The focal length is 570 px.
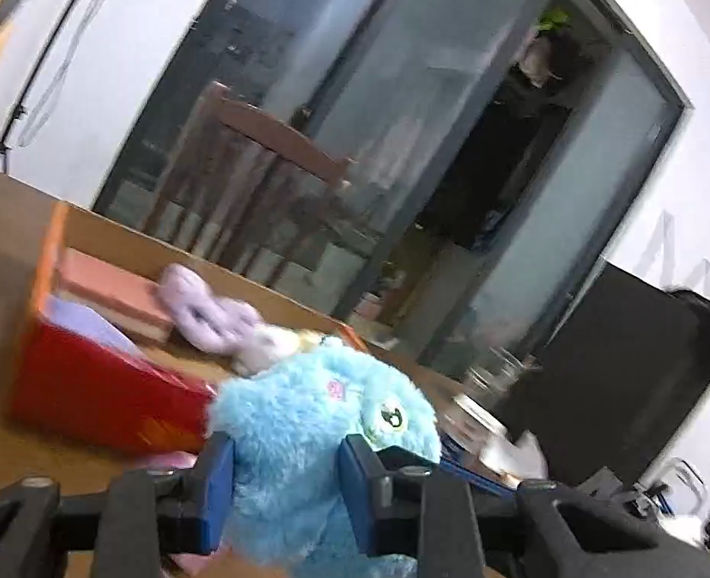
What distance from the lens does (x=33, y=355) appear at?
27.6cm

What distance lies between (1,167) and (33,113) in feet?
0.687

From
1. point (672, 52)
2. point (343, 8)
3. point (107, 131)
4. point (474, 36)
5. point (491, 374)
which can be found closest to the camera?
point (491, 374)

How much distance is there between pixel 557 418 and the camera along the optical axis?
77.8 cm

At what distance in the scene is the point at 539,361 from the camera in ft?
2.869

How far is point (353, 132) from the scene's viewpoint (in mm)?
2273

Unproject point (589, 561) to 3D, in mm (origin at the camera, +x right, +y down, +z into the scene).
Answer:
(33, 37, 68)

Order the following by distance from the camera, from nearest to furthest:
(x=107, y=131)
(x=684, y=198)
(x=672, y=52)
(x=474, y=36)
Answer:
(x=107, y=131)
(x=474, y=36)
(x=672, y=52)
(x=684, y=198)

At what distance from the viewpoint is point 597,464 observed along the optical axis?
0.675m

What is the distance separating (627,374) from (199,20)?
1.773 metres

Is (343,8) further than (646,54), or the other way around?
(646,54)

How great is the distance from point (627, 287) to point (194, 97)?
170.7cm

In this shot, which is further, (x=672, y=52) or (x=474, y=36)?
(x=672, y=52)

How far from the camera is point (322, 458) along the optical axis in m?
0.142

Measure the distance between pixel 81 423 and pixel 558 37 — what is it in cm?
334.0

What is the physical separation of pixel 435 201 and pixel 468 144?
1.050 ft

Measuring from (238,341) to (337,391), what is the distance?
0.374 m

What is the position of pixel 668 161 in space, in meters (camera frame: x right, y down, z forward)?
(1.742, -0.703, 2.744)

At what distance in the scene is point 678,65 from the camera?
8.257 feet

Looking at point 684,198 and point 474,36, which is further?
point 684,198

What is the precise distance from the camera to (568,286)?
2923 millimetres

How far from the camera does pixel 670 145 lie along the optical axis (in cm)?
272.6

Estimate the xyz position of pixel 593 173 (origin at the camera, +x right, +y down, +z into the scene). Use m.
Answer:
(1.234, -0.593, 2.713)
